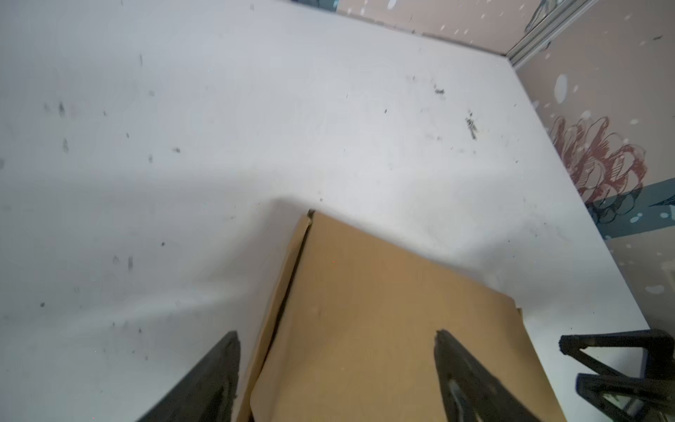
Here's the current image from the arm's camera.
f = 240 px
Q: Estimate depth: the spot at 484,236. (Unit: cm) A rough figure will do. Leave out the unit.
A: 38
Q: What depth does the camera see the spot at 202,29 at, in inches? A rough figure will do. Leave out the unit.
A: 12
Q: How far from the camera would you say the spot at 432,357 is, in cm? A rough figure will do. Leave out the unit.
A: 20
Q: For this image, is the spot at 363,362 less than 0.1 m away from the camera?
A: no
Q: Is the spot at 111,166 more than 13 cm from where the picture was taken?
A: yes
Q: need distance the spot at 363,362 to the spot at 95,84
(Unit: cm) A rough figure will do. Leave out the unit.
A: 35
